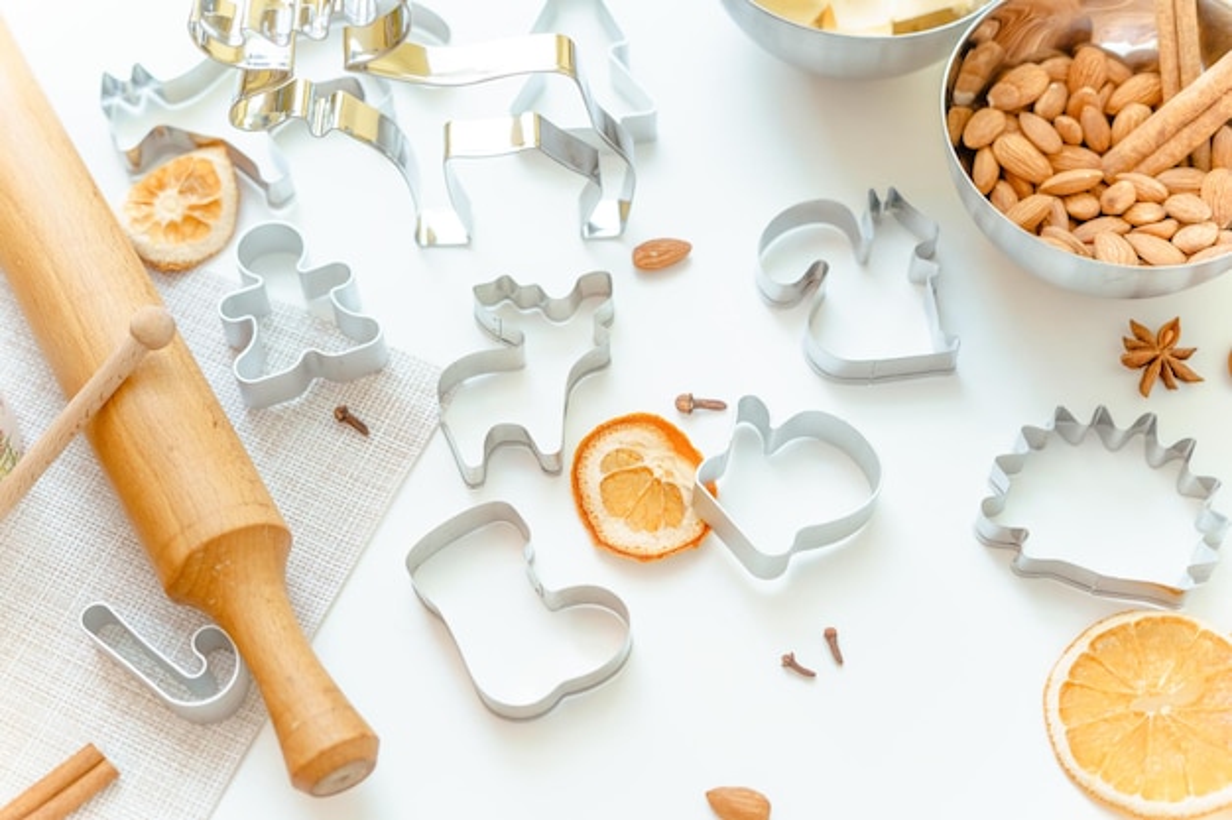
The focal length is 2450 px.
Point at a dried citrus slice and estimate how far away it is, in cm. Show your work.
Position in the image: (638, 486)
Edge pixels: (615, 419), (662, 557)
Apparent span = √((662 - 615)² + (557 - 419)²) = 146 px
Real span ≈ 4.9 cm
Depth = focal length · real span / apparent span = 2450 · 4.9 / 146 = 82.2 cm
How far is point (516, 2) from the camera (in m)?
0.926
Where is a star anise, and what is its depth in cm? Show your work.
Position in the image: (1158, 356)
Edge pixels: (1130, 329), (1201, 380)
Apparent span = √((1201 - 1130)² + (380 - 329)²) = 87 px
Real span ≈ 3.0 cm
Depth = focal length · real span / apparent span = 2450 · 3.0 / 87 = 84.5 cm
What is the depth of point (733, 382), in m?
0.843
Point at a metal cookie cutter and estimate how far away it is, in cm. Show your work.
Position in the image: (1112, 443)
Edge pixels: (990, 478), (1223, 539)
Apparent span = √((1223 - 990)² + (539 - 478)²) = 241 px
Real span ≈ 7.9 cm
Depth = focal length · real span / apparent span = 2450 · 7.9 / 241 = 80.3 cm
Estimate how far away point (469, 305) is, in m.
0.860
